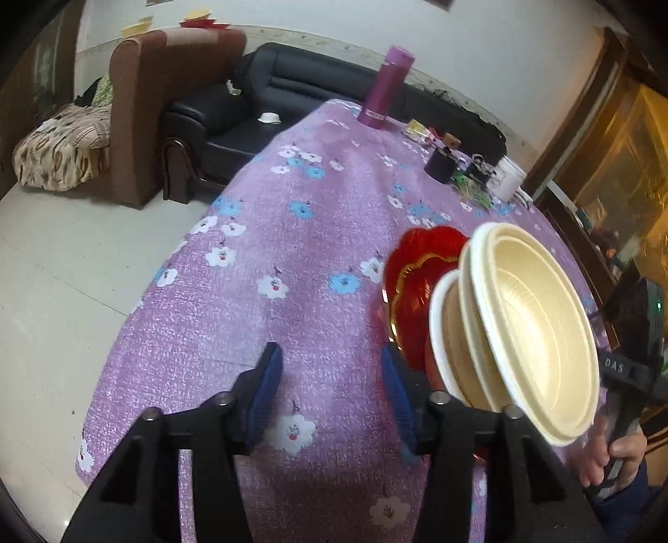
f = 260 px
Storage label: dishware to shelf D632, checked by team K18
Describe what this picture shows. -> A gripper camera looks over a table with a purple flowered cloth, where cream bowls and red dishes are held up near a hand with a second gripper, with a black sofa in the background.
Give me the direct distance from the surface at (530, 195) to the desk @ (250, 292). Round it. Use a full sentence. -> Taking depth into account, the surface at (530, 195) and the desk @ (250, 292) are 2.03 m apart.
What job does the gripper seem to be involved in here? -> Handling or sorting bowls and plates
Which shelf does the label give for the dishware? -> D632
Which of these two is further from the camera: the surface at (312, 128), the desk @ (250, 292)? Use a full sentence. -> Comparing how far the surface at (312, 128) and the desk @ (250, 292) are from the camera, the farther is the surface at (312, 128).
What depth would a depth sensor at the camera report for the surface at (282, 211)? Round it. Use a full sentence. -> The surface at (282, 211) has a depth from the camera of 0.22 m.
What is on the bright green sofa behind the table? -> The sofa is black, not green.
